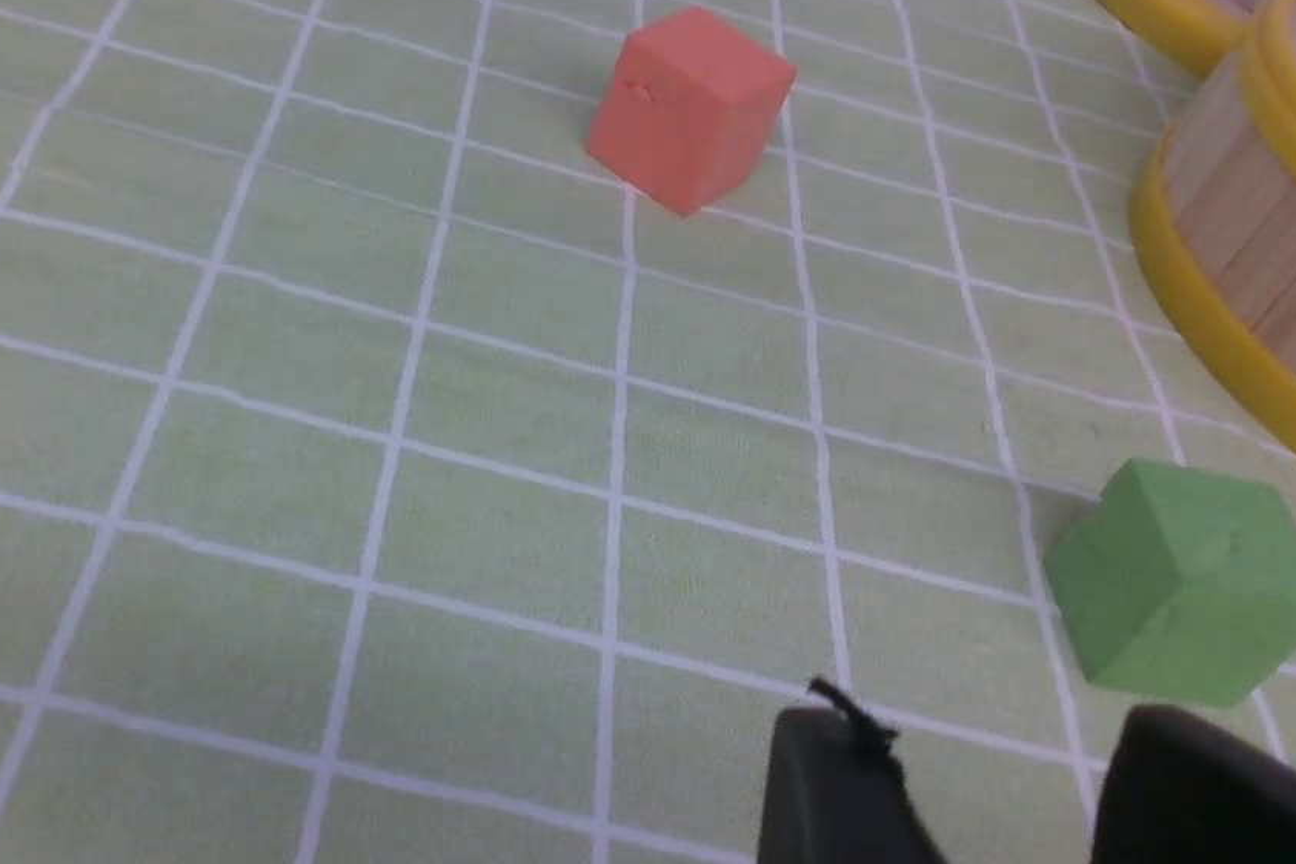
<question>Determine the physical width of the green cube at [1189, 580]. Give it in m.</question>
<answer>0.054 m</answer>
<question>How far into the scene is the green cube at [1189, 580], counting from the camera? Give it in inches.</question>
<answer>10.4 in</answer>
